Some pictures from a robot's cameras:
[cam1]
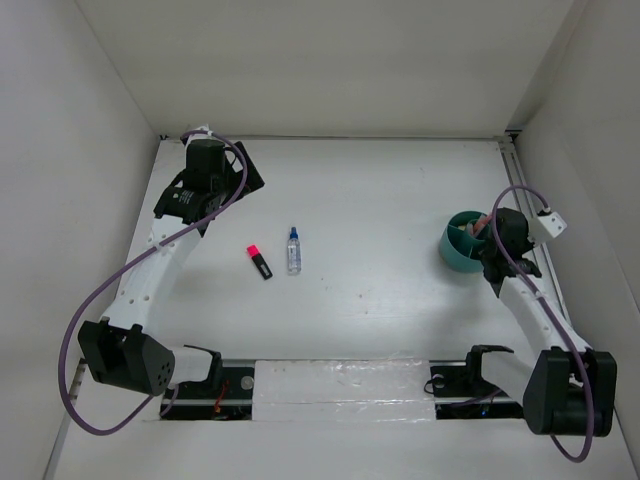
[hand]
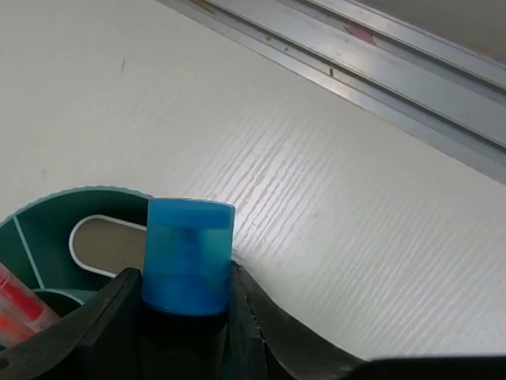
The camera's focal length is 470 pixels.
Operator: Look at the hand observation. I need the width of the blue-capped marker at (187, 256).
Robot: Approx. 2.6 cm.
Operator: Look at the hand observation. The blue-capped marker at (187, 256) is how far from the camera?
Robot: Approx. 13.2 cm.
